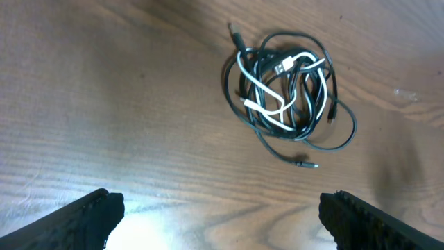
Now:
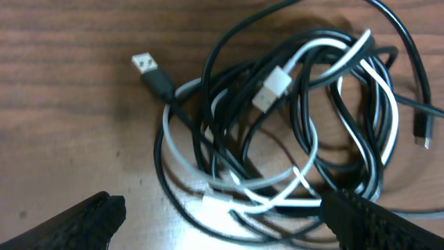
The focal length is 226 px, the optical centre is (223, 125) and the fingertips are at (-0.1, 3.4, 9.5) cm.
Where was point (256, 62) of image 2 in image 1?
[279, 52]
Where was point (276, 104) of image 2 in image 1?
[283, 73]
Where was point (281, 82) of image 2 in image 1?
[289, 64]
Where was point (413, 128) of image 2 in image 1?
[328, 114]
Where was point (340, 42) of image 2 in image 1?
[314, 58]
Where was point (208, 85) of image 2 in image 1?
[259, 51]
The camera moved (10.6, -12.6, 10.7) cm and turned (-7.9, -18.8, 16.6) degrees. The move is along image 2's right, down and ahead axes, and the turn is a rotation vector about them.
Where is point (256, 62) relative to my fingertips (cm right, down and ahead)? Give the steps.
In image 1: (279, 52)
Lens distortion: small
Corrected for the turn = (279, 52) rotated by (7.9, 18.8, -16.6) degrees = (339, -25)
Parallax in y = -25 - 62 = -87 px
Pixels from centre = -25 - 125 = -150 px
Depth = (focal length * move down - pixels from centre * move ahead) / parallax = (226 * (-12.6) - (-150) * 10.7) / (-87) = (-2847.6 - (-1605)) / (-87) = -1242.6 / (-87) = 14.3 cm
Right of the camera = (x - centre x) * depth / focal length = (256 - 223) * 14.3 / 226 = 2.1 cm
Down from the camera = (y - centre y) * depth / focal length = (62 - 125) * 14.3 / 226 = -4.0 cm
From the fingertips = (right, down, depth) - fingertips = (2.1, -4.0, 14.3) - (-0.1, 3.4, 9.5) = (2.2, -7.4, 4.8) cm
Between the fingers? no
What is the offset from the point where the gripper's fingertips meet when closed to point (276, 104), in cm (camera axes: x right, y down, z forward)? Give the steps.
In image 1: (283, 73)
Lens distortion: small
Corrected for the turn = (283, 73) rotated by (7.9, 18.8, -16.6) degrees = (351, -2)
Parallax in y = -2 - 104 = -106 px
Pixels from centre = -2 - 125 = -127 px
Depth = (focal length * move down - pixels from centre * move ahead) / parallax = (226 * (-12.6) - (-127) * 10.7) / (-106) = (-2847.6 - (-1358.9)) / (-106) = -1488.7 / (-106) = 14.0 cm
Right of the camera = (x - centre x) * depth / focal length = (276 - 223) * 14.0 / 226 = 3.3 cm
Down from the camera = (y - centre y) * depth / focal length = (104 - 125) * 14.0 / 226 = -1.3 cm
From the fingertips = (right, down, depth) - fingertips = (3.3, -1.3, 14.0) - (-0.1, 3.4, 9.5) = (3.4, -4.7, 4.5) cm
Between the fingers? no
